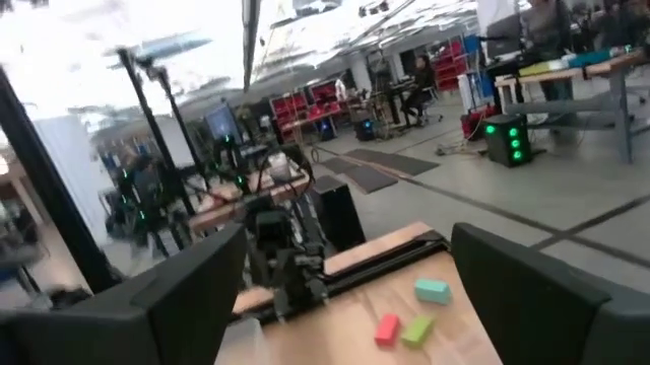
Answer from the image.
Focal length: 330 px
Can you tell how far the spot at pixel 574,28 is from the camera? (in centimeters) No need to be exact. The depth is 311 centimeters.
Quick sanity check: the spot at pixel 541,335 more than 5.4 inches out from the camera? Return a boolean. false
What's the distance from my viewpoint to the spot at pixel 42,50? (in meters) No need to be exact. The spot at pixel 42,50 sits about 3.48 meters away.
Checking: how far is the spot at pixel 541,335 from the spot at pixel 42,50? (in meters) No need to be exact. Around 4.84 meters, point to point.
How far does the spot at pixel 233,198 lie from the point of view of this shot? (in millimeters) 2058 millimeters, roughly.
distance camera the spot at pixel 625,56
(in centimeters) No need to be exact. Maybe 254 centimeters.
